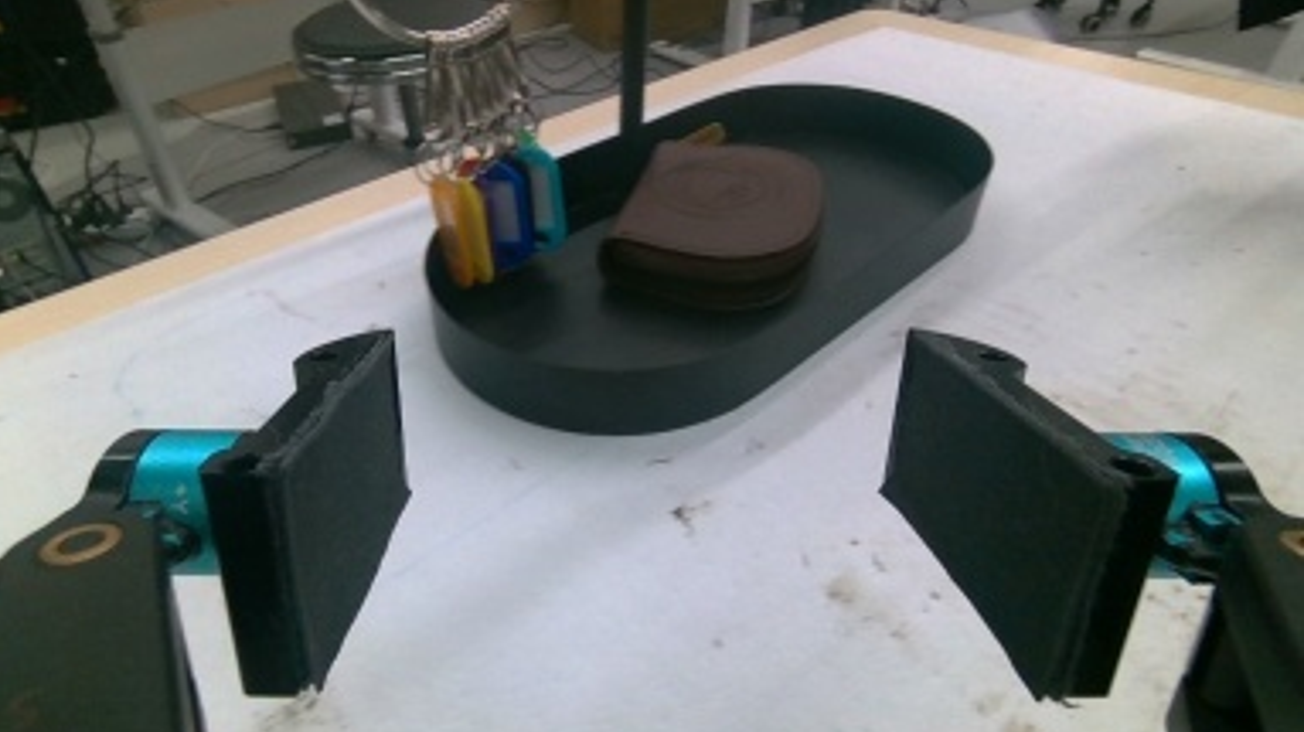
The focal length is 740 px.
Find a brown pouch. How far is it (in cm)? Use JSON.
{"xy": [709, 243], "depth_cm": 29.8}
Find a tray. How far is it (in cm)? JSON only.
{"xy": [580, 369], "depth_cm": 23.8}
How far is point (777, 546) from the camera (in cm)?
22.0
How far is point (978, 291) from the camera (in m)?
0.32
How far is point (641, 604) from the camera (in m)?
0.21
